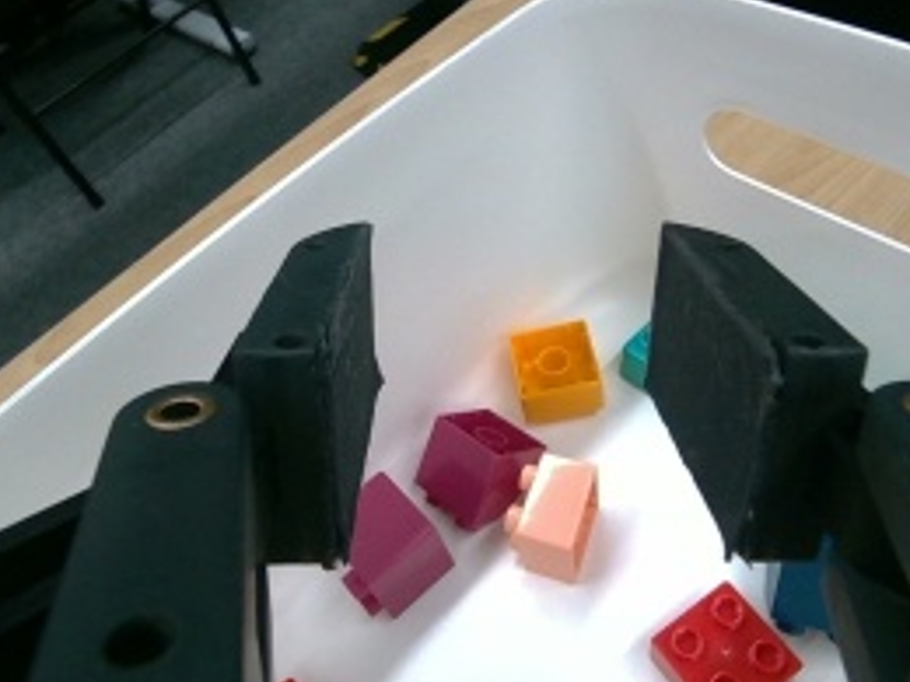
the orange brick at pixel column 558, row 368 grasp width (cm)	3
est. distance the maroon brick at pixel column 477, row 466 to the orange brick at pixel column 558, row 368 (cm)	6
the orange brick at pixel column 558, row 368 depth estimate (cm)	30
3D dist the white bin at pixel column 551, row 141 to the peach brick at pixel column 558, row 515 (cm)	13
the red brick at pixel column 726, row 652 vs the white bin farther	white bin
